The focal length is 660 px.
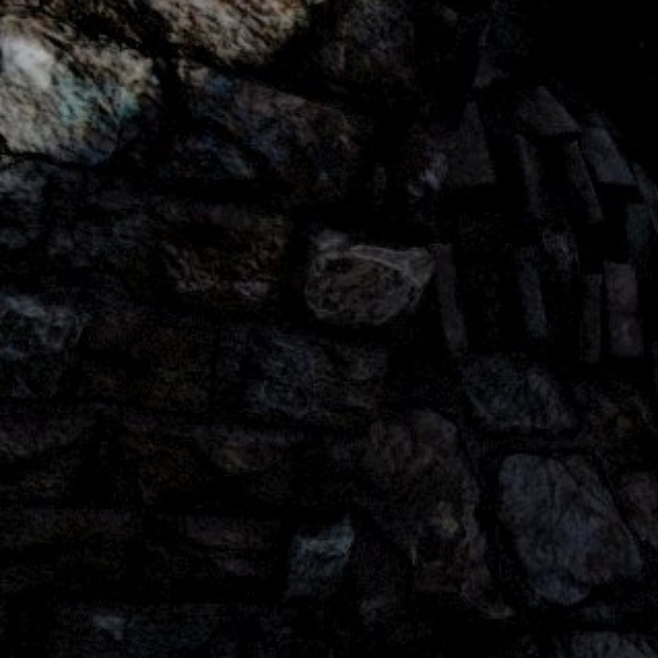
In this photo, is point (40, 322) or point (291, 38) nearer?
point (291, 38)

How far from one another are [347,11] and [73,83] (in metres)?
0.68

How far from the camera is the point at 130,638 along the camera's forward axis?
92.0 inches

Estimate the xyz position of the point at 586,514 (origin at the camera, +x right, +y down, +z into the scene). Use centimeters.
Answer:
(149, 105, 375)

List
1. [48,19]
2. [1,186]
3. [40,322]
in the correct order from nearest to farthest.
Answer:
[48,19]
[1,186]
[40,322]

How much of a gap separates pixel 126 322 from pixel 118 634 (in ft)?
3.48

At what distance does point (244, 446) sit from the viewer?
2.10 metres

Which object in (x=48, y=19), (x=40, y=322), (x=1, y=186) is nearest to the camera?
(x=48, y=19)

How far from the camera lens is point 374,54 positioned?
166 cm

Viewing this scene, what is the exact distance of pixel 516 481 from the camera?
3703mm

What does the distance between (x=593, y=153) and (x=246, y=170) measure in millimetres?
4141

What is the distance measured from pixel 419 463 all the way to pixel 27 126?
2534 mm

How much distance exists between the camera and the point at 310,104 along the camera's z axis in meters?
1.69

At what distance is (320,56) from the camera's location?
164cm

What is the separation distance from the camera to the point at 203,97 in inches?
65.3

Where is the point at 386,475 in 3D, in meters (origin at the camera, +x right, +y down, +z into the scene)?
(0.31, 0.72, 3.42)

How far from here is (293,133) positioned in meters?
1.72

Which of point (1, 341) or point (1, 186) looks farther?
point (1, 341)

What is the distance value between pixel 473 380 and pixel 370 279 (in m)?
2.32

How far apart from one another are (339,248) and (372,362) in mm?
393

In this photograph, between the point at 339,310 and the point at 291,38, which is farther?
the point at 339,310

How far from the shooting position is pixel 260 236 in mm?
1829

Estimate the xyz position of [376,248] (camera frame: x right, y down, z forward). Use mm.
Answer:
(143, -234, 1859)
